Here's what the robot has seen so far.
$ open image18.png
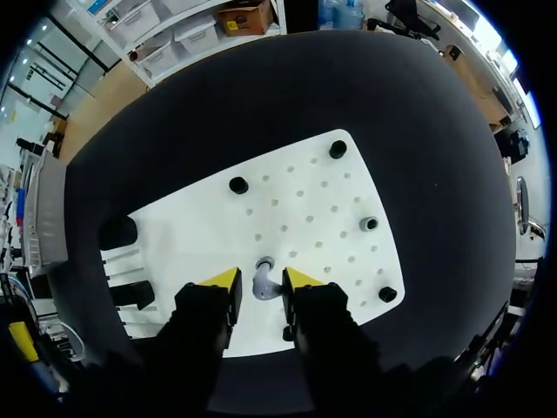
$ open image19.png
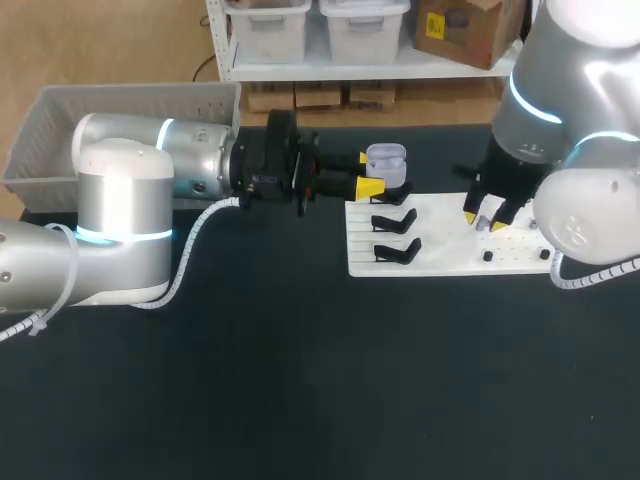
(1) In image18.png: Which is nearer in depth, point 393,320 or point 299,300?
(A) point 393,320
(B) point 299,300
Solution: B
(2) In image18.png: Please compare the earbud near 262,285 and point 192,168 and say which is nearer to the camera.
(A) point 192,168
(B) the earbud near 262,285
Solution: B
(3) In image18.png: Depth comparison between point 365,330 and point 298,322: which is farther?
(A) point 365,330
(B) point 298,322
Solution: A
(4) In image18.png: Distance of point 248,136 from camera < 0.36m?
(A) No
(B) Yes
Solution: B
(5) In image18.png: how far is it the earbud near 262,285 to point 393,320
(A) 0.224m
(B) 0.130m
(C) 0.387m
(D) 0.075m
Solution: B
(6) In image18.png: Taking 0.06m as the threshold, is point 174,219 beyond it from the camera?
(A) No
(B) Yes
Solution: B
